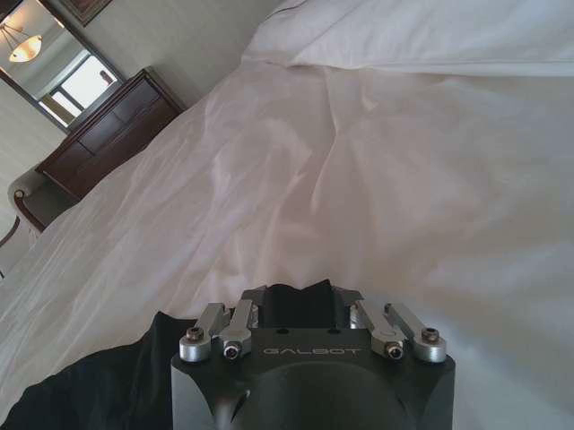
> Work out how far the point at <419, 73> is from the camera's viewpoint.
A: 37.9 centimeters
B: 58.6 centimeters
A
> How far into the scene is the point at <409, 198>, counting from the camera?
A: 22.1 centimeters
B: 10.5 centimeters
A
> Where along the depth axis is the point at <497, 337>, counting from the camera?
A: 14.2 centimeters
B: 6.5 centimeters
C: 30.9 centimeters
A
